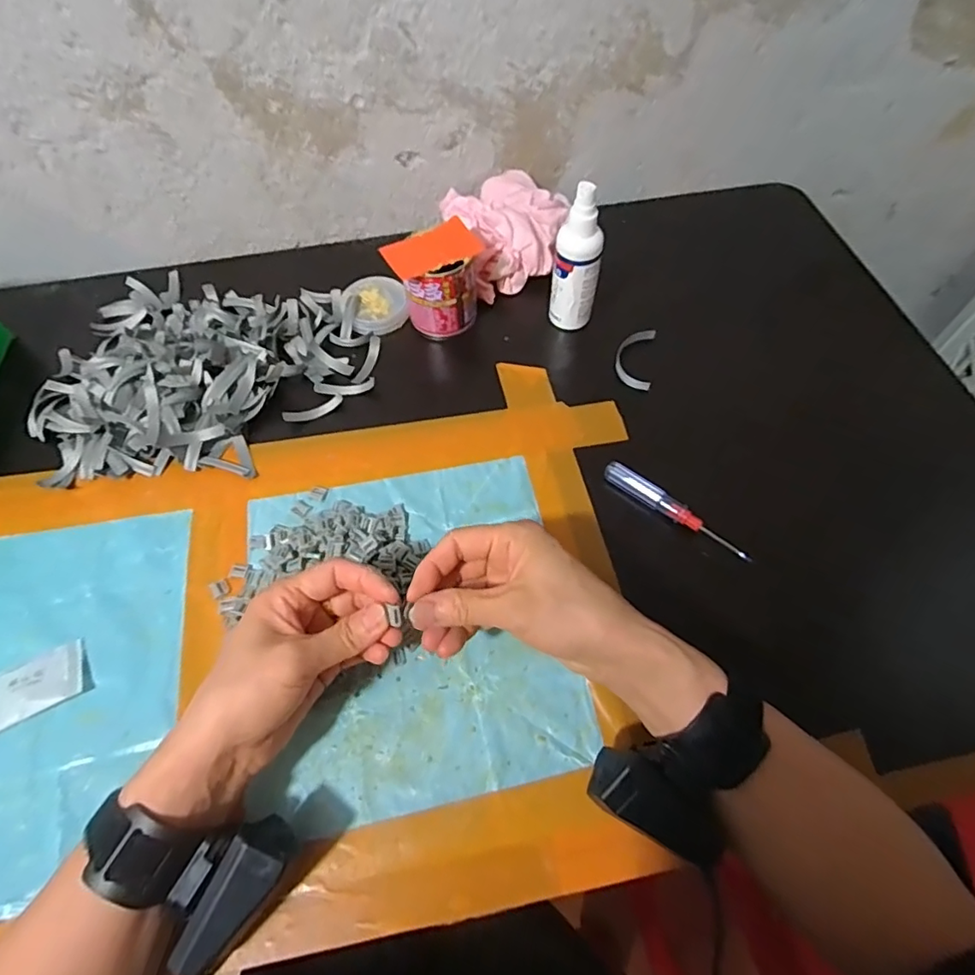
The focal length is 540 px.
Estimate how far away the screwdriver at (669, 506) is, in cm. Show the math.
Edges: (604, 469), (752, 561)
Real span across the line of sight ≈ 13.2 cm
Span in the image = √((752 − 604)² + (561 − 469)²) = 174 px
Depth = focal length × real span ÷ span in the image = 540 × 13.2 ÷ 174 = 41.0 cm
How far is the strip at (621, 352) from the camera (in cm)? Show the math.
Edges: (643, 330), (636, 391)
Real span across the line of sight ≈ 5.6 cm
Span in the image = √((643 − 636)² + (391 − 330)²) = 61 px
Depth = focal length × real span ÷ span in the image = 540 × 5.6 ÷ 61 = 49.6 cm
